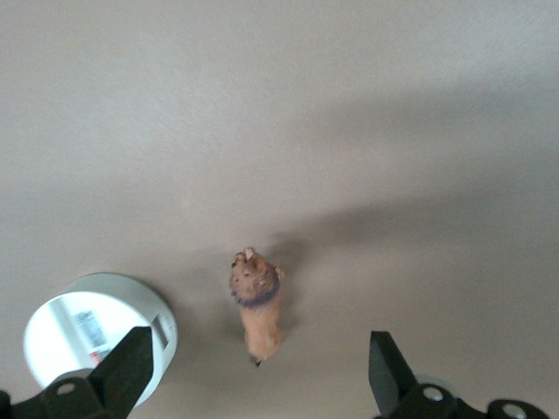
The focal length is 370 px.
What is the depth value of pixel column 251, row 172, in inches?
11.7 inches.
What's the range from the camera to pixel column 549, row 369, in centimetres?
32.4 centimetres.
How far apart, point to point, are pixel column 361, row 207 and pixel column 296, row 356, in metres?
0.151 metres.
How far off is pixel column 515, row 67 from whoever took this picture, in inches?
10.4 inches.
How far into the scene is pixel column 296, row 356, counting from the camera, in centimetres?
33.6 centimetres.
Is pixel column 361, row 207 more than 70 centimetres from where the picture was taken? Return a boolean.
False
